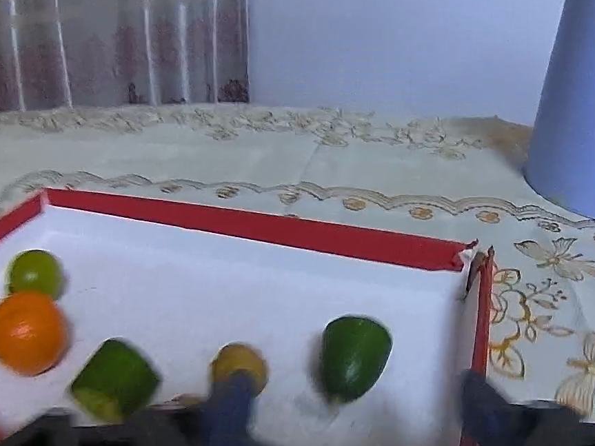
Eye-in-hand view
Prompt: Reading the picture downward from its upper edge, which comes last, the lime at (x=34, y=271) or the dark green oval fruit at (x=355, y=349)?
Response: The dark green oval fruit.

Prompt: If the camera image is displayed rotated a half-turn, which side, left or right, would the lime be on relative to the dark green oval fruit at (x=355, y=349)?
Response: Right.

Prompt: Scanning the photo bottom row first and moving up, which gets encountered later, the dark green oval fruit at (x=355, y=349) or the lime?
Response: The lime.

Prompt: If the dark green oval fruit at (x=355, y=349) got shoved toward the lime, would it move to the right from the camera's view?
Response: No.

